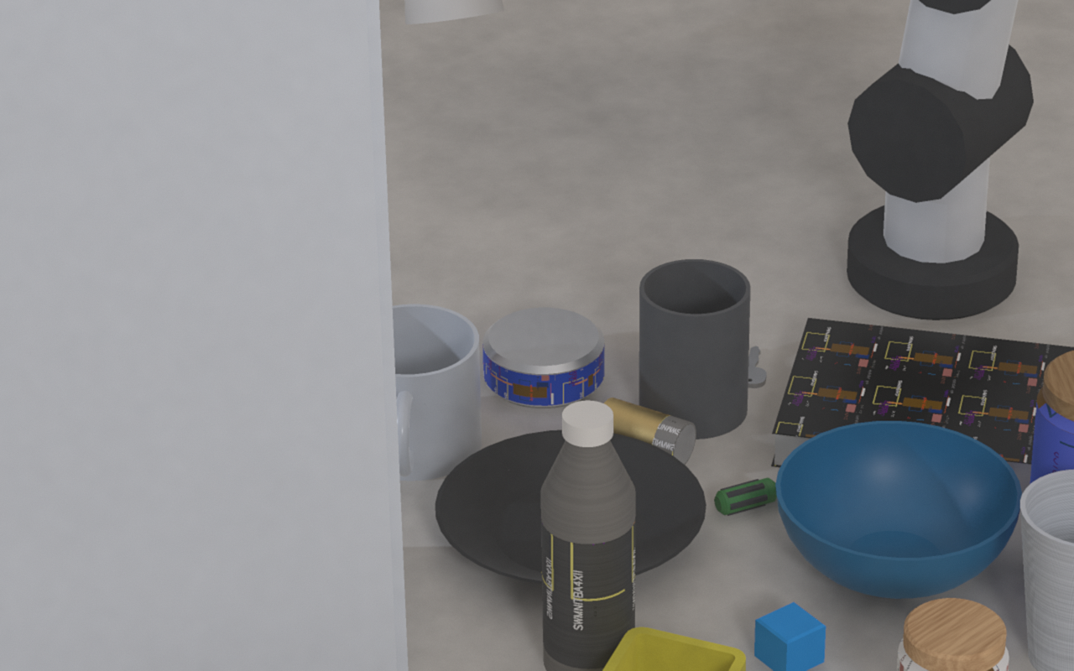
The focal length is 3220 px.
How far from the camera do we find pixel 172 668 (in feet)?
6.32

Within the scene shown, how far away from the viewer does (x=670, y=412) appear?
2186mm

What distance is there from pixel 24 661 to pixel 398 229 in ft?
2.06

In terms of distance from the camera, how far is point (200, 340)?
1.81 metres

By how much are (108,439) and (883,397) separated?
59.4 centimetres

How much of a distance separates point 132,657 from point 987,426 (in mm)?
605

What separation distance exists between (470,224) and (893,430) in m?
0.47

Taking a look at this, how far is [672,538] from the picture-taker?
2070mm

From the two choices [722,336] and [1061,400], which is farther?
[722,336]

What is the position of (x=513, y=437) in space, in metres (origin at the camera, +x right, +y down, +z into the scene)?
(-0.016, 0.068, 2.155)

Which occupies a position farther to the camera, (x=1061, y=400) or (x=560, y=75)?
(x=560, y=75)

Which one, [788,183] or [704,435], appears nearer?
[704,435]

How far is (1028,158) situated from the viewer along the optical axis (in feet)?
8.27

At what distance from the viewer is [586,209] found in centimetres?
246.3

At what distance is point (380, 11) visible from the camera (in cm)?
275.6

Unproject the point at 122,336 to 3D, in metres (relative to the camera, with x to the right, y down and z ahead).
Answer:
(-0.232, 0.001, 1.800)

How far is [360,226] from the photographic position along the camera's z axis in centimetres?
177.9
